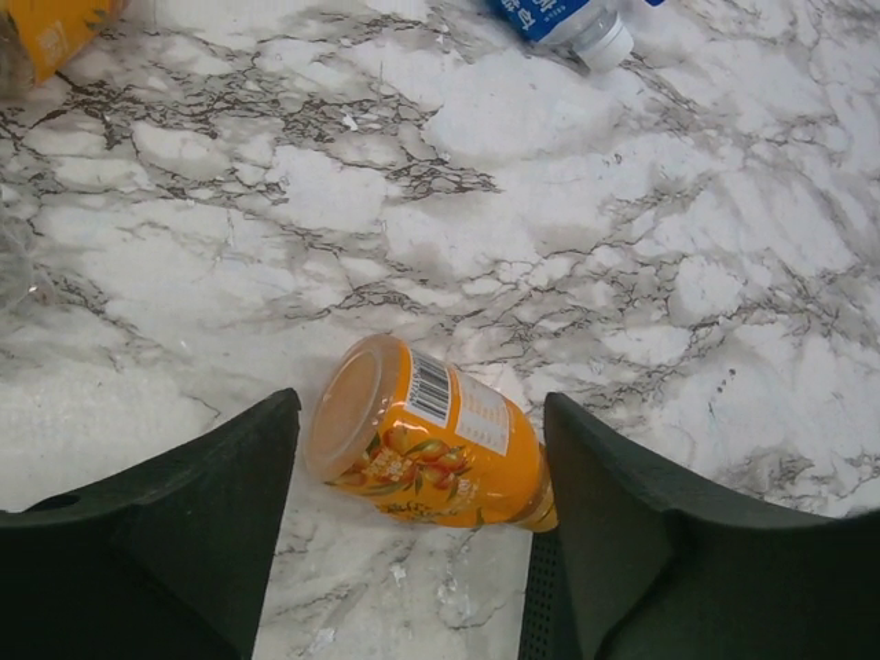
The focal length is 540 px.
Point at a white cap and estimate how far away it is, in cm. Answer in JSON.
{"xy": [612, 48], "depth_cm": 33.5}
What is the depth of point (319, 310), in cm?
25.3
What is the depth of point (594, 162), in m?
0.35
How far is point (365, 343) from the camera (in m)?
0.22
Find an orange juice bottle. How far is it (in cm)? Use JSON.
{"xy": [410, 436], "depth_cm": 18.9}
